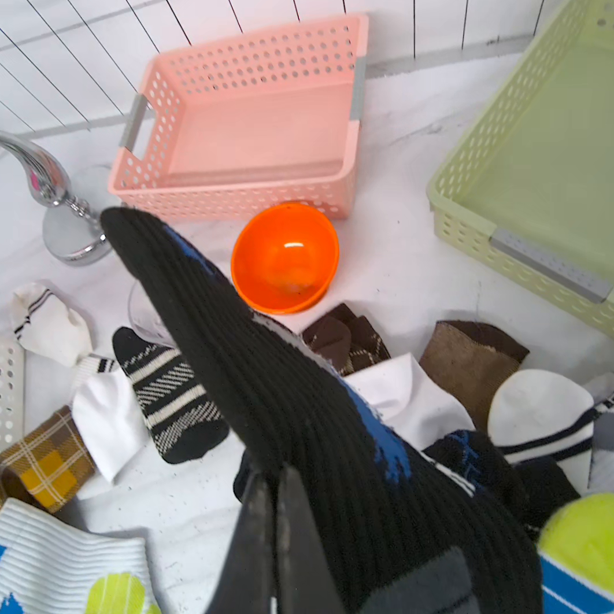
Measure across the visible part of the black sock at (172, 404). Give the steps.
Actual size ≈ 15.6 cm
Endpoints: (128, 328), (202, 455)
Size in the image = sqrt((202 - 128)^2 + (455 - 328)^2) = 147 px
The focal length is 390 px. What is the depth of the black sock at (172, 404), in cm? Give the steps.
Depth = focal length * actual size / size in the image = 390 * 15.6 / 147 = 41.4 cm
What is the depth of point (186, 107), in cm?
58.9
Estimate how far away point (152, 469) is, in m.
0.410
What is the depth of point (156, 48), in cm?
54.9
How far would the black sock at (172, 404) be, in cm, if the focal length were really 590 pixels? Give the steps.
Depth = focal length * actual size / size in the image = 590 * 15.6 / 147 = 62.6 cm
